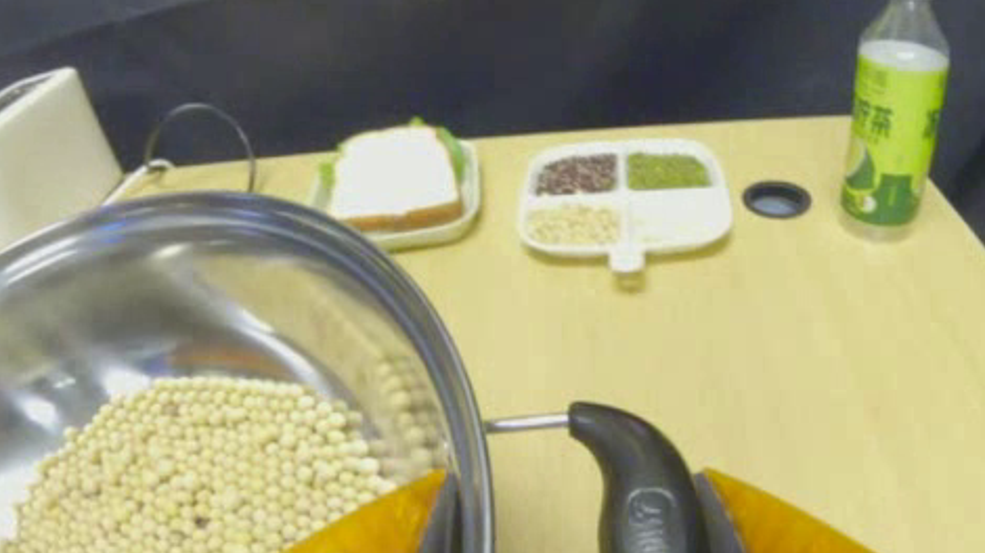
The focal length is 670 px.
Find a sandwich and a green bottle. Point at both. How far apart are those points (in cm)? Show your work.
Sandwich: pixel (388, 181), depth: about 54.0 cm
Green bottle: pixel (902, 45), depth: about 38.1 cm
Gap in the image plane: about 37.3 cm
Depth gap = 54.0 - 38.1 = 15.9 cm
Distance = sqrt(gap in the image plane^2 + depth gap^2) = sqrt(37.3^2 + 15.9^2) = 40.5 cm
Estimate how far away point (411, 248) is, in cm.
52.0
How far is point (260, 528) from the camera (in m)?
0.177
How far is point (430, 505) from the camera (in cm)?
11.8
